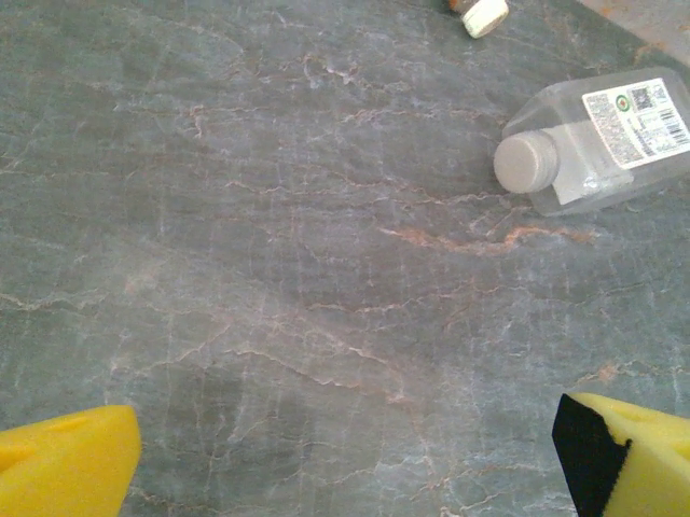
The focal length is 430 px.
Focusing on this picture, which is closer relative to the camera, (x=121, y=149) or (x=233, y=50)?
(x=121, y=149)

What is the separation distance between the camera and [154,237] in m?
0.23

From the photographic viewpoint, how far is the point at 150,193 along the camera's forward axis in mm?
239

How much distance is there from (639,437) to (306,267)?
19.7 cm

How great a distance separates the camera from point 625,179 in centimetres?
27.2

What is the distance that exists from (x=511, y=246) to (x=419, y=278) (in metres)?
0.08

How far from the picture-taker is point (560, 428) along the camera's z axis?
9.1 centimetres

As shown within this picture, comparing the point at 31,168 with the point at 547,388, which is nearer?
the point at 31,168

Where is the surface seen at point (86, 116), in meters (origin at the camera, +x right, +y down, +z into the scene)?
(-0.145, -0.082, 0.241)

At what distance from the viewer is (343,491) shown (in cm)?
22.2

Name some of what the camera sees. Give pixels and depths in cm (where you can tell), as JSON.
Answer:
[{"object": "clear bottle", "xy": [598, 140]}, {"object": "grey counter", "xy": [270, 269], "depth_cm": 24.5}]

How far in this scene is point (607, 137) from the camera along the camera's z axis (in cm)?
28.3

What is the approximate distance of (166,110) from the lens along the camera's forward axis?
0.838 ft

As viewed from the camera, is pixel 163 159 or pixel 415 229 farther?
pixel 415 229

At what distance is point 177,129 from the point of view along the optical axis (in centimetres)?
25.4

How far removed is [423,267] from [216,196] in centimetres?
13.5

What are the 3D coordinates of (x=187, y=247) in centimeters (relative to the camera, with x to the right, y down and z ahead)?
(-8.5, -0.7, 23.6)

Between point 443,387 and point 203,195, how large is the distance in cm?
18.2
